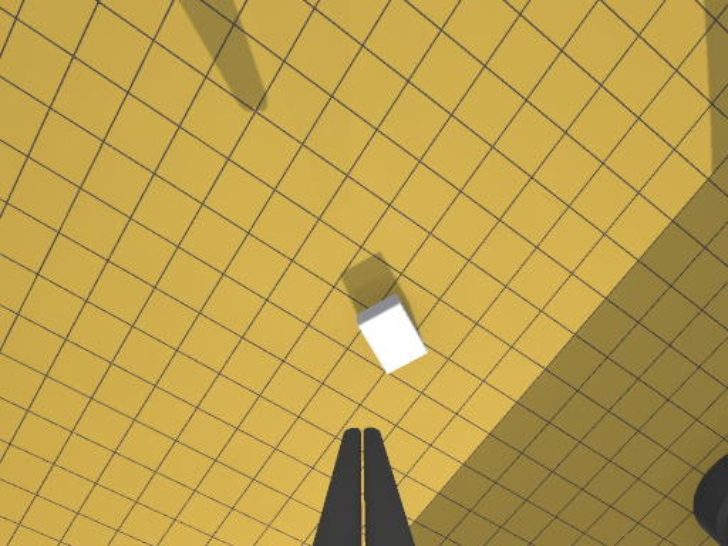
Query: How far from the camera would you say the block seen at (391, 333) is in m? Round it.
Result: Around 0.20 m.
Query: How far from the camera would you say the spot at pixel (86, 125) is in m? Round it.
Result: Around 0.19 m.
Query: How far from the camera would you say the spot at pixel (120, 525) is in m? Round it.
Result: Around 0.25 m.
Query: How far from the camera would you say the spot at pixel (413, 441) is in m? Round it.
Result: Around 0.24 m.
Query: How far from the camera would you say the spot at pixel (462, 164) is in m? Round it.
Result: Around 0.20 m.
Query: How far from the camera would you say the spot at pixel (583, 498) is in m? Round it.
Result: Around 0.26 m.
